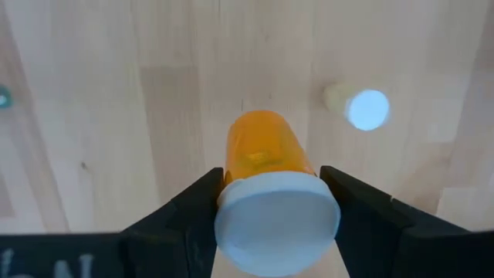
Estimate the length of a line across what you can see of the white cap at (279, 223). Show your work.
True span ≈ 4.2 cm
Edge pixels: (214, 223), (338, 223)
Span in pixels = 338 − 214 = 124 px
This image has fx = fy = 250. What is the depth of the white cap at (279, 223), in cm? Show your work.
Depth = focal length × true span / span in pixels = 250 × 4.2 / 124 = 8.5 cm
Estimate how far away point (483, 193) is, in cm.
24.7
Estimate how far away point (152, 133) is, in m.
0.219
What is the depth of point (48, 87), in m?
0.205
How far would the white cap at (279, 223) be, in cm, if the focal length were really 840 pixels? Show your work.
Depth = focal length × true span / span in pixels = 840 × 4.2 / 124 = 28.5 cm
